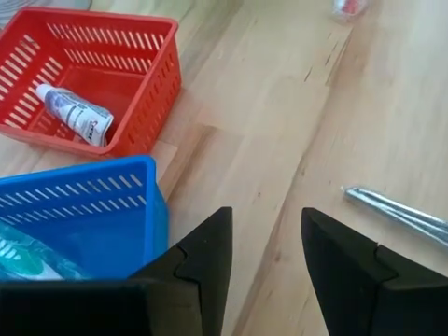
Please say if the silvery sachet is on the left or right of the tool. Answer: right
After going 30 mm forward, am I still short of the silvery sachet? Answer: yes
